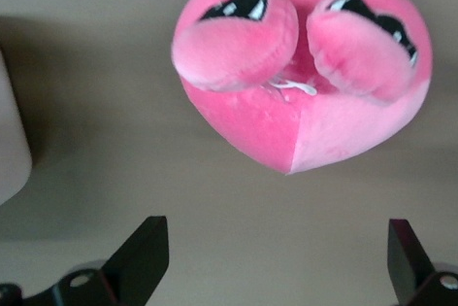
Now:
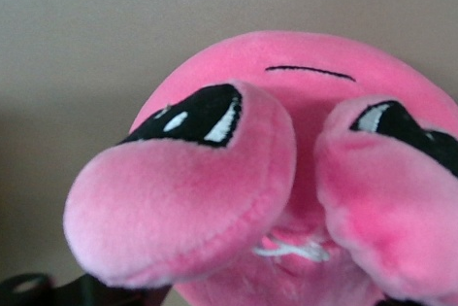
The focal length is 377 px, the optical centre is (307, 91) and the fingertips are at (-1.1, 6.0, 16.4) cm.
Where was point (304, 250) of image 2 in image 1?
[303, 86]
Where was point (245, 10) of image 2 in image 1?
out of view
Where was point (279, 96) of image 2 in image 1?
out of view
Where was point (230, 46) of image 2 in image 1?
out of view
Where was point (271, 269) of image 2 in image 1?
[282, 104]
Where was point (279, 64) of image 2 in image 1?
out of view
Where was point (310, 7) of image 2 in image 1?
out of view
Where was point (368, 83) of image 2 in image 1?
out of view
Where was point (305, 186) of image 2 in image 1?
[303, 50]
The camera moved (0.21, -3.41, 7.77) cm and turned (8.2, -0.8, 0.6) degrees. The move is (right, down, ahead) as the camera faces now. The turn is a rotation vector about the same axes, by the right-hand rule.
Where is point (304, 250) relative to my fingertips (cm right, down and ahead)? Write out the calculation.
Match in image 1: (303, 86)
Lens distortion: small
Without the rotation = (303, 86) rotated by (-8.2, 0.8, -0.6) degrees = (308, 140)
Shift in y = 140 - 250 = -110 px
Pixels from centre = 140 - 91 = 49 px
Depth = (focal length * move down - pixels from centre * move ahead) / shift = (377 * (-3.41) - 49 * 7.77) / (-110) = (-1285.57 - 380.73) / (-110) = -1666.3 / (-110) = 15.1 cm
Right of the camera = (x - centre x) * depth / focal length = (304 - 307) * 15.1 / 377 = -0.1 cm
Down from the camera = (y - centre y) * depth / focal length = (250 - 91) * 15.1 / 377 = 6.4 cm
From the fingertips = (right, down, depth) - fingertips = (-0.1, 6.4, 15.1) - (-1.1, 6.0, 16.4) = (1.0, 0.4, -1.3) cm
Between the fingers? yes
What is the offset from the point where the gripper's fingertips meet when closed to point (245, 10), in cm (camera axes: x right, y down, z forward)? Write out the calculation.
Match in image 1: out of view, so can't triangulate
Depth by eye ~ 25.6 cm
Right of the camera = (x - centre x) * depth / focal length = (245 - 307) * 25.6 / 377 = -4.2 cm
Down from the camera = (y - centre y) * depth / focal length = (10 - 91) * 25.6 / 377 = -5.5 cm
From the fingertips = (right, down, depth) - fingertips = (-4.2, -5.5, 25.6) - (-1.1, 6.0, 16.4) = (-3.1, -11.5, 9.2) cm
Between the fingers? no
